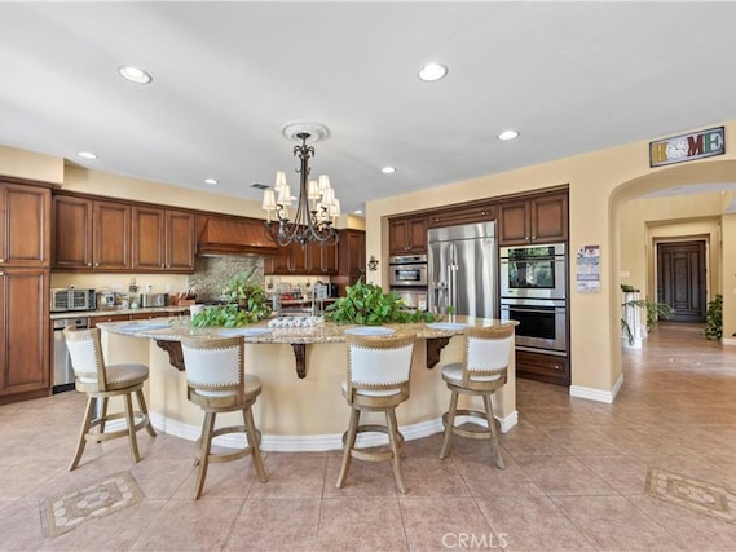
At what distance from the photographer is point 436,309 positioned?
5330 millimetres

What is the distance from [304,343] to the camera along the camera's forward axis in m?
2.34

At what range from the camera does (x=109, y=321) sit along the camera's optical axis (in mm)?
4151

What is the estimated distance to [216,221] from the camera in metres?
5.47

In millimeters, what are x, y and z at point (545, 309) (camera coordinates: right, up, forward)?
(2113, -401, 4323)

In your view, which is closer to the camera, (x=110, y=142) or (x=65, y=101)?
(x=65, y=101)

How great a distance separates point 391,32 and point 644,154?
303 cm

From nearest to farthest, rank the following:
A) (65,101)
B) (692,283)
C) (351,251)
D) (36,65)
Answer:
(36,65) < (65,101) < (351,251) < (692,283)

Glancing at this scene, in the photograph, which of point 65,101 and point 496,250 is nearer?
point 65,101

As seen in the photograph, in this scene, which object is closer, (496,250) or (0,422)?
(0,422)

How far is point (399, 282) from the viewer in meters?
5.85

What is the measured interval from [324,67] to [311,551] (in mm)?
2714

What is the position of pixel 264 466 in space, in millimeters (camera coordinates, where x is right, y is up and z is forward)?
(-720, -1315, 2421)

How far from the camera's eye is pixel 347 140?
11.3 ft

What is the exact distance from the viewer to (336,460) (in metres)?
2.49

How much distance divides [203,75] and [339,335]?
196 cm

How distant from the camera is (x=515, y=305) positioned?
4583 mm

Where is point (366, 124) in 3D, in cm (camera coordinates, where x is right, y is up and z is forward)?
(-2, 133, 311)

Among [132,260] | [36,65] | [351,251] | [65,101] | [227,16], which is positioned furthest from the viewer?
[351,251]

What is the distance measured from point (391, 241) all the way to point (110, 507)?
4.89 m

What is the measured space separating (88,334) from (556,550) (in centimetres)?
300

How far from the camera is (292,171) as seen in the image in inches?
172

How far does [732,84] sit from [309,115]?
306cm
